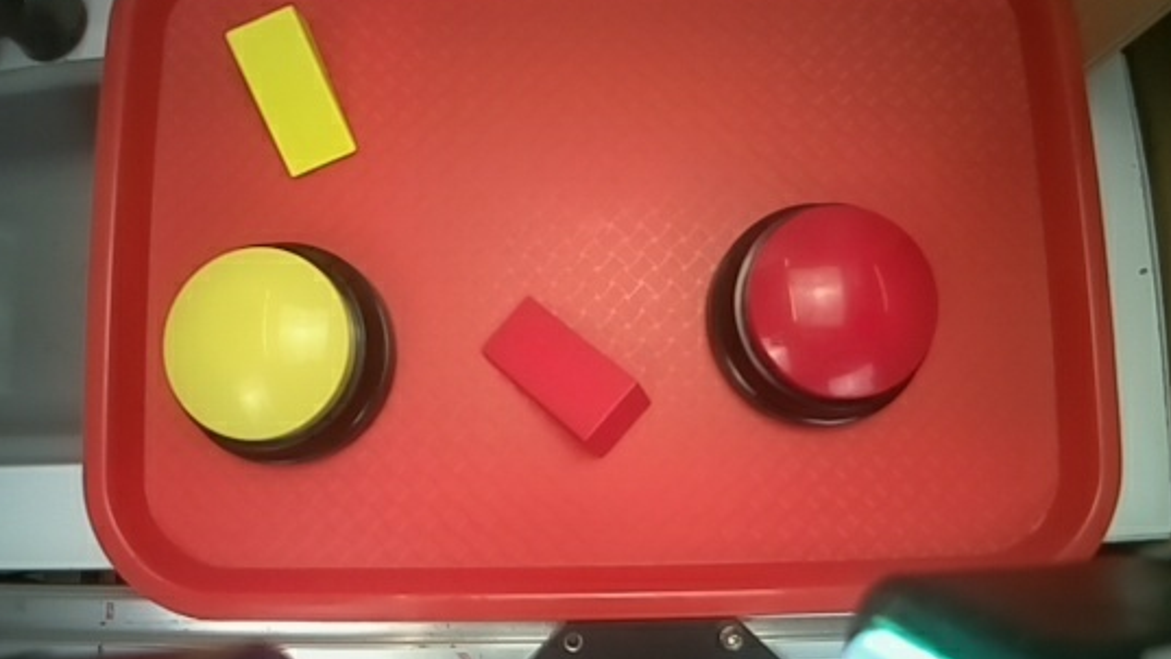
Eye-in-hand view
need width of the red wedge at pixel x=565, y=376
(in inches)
1.2 in.
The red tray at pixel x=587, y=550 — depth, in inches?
11.1 in.
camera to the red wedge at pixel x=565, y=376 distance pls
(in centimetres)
27.0 cm.
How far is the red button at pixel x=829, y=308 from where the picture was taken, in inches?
10.0 in.
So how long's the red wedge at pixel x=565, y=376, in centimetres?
6.5 cm.
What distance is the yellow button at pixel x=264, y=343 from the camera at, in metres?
0.248 m.
